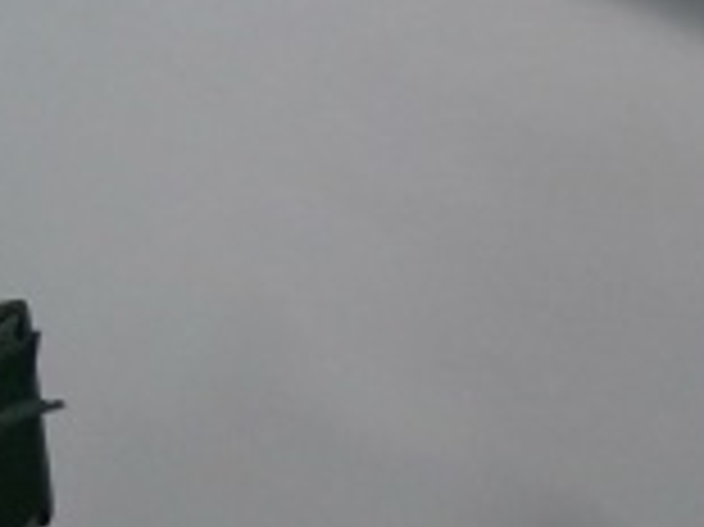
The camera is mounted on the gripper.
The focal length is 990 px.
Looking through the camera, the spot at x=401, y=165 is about 0.191 m away.
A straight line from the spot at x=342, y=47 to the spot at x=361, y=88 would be 0.013 m long.
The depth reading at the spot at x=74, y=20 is 0.231 m.
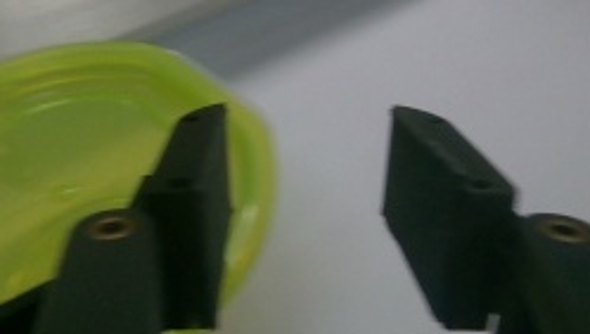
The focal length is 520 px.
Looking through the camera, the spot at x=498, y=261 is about 0.082 m away.
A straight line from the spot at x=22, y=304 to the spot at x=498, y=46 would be 0.259 m long.
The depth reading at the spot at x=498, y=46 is 0.269 m.
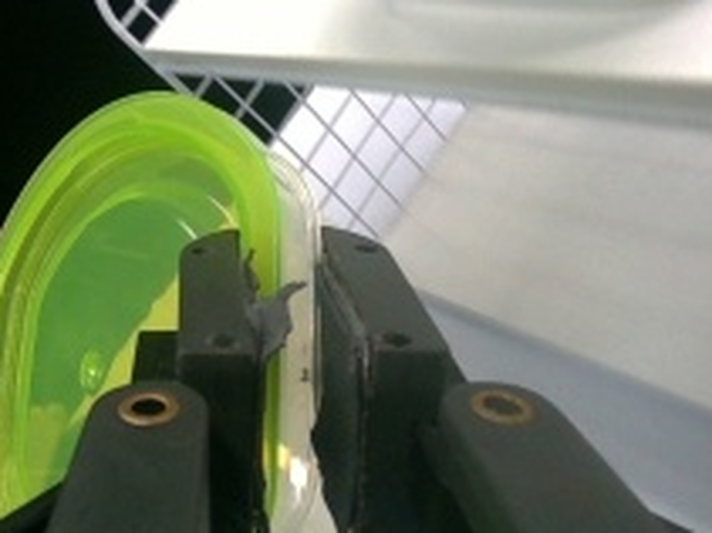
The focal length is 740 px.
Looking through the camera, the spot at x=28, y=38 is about 1.011 m away.
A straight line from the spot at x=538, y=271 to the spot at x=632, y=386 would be 0.068 m long.
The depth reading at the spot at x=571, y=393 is 0.351 m.
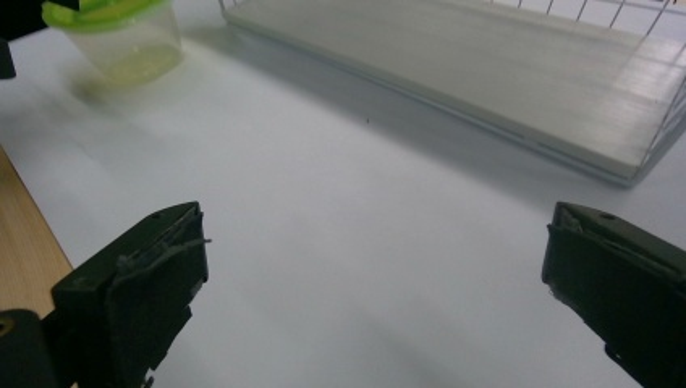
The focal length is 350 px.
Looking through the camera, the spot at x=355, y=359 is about 0.157 m away.
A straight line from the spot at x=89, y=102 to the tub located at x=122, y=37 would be 0.068 m long.
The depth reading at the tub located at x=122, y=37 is 0.283 m.
